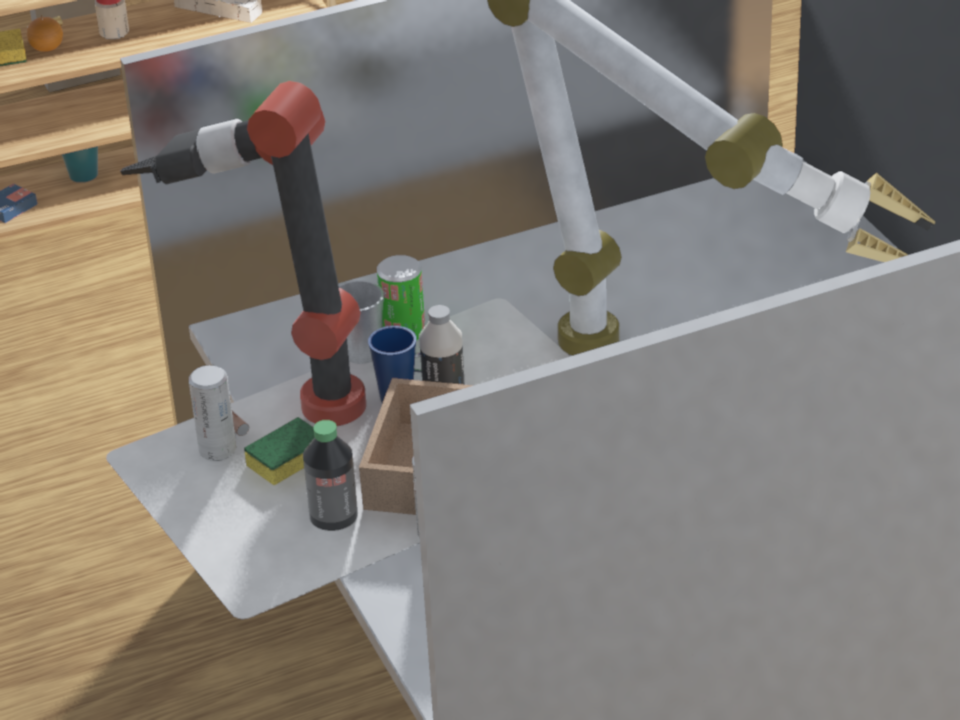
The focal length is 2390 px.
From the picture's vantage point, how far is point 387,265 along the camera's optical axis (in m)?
3.517

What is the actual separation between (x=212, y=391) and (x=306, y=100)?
42.8 cm

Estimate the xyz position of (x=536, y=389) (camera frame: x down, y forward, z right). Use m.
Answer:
(0.032, 2.612, 0.062)

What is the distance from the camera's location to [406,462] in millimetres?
3337

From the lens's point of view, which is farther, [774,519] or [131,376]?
[131,376]

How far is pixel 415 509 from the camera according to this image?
3244mm

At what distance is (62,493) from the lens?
4.287 metres

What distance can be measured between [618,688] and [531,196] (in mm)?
1210

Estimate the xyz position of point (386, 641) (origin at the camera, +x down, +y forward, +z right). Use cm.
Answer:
(36.0, 305.5, -12.0)

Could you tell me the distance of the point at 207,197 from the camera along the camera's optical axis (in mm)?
3679

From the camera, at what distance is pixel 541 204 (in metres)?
3.957

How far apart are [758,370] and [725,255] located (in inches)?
39.44

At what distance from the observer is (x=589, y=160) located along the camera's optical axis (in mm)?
3948

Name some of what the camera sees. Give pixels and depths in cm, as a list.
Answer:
- bottle (441,348): 338.3 cm
- can (212,413): 330.5 cm

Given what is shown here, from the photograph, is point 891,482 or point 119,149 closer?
point 891,482

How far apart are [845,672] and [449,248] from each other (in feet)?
3.741

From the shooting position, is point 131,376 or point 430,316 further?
point 131,376

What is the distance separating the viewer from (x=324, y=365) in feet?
11.047
